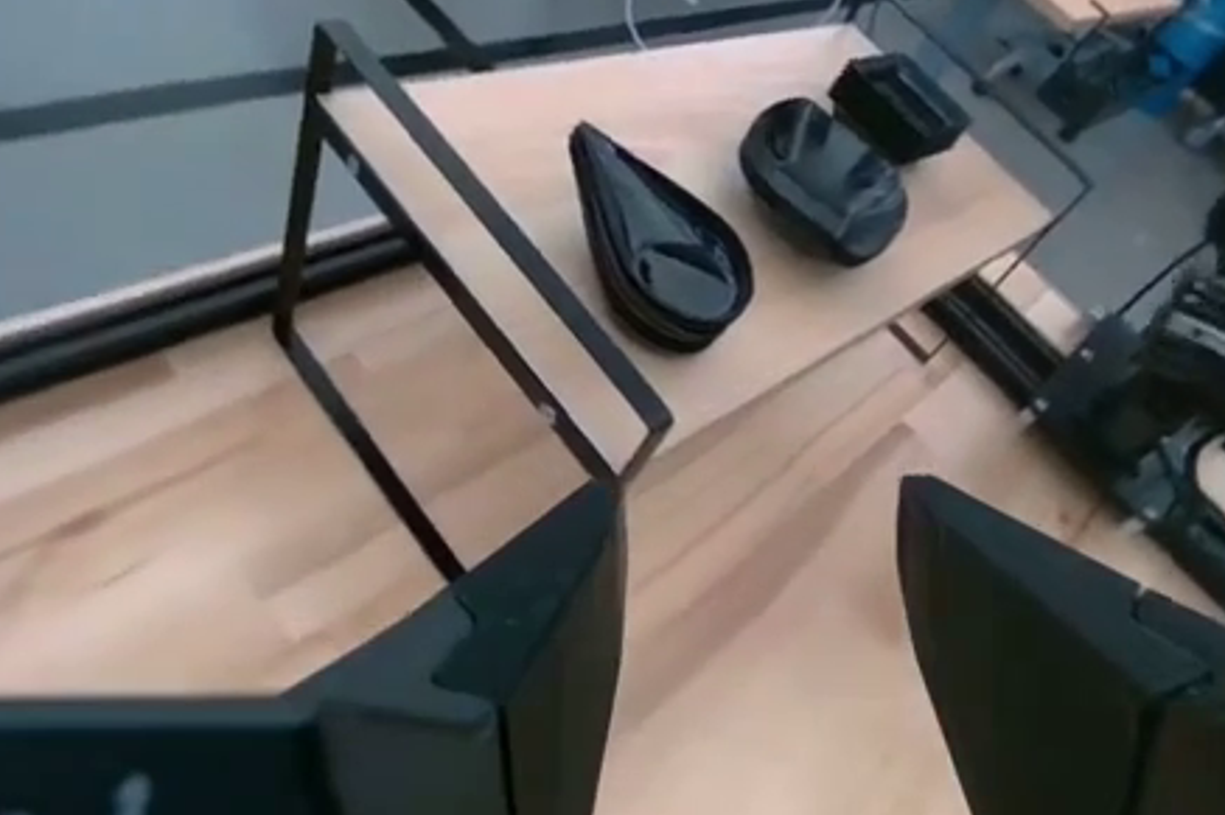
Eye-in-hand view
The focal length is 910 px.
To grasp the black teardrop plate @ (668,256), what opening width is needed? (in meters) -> 0.048 meters wide.
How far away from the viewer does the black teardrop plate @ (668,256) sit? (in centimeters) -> The camera is 33.9 centimeters from the black teardrop plate @ (668,256).
